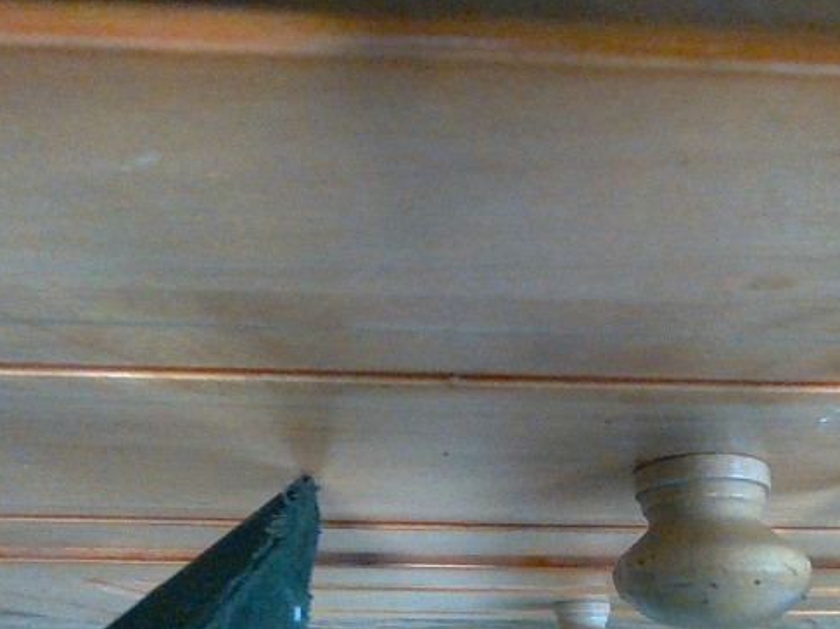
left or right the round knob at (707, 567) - right
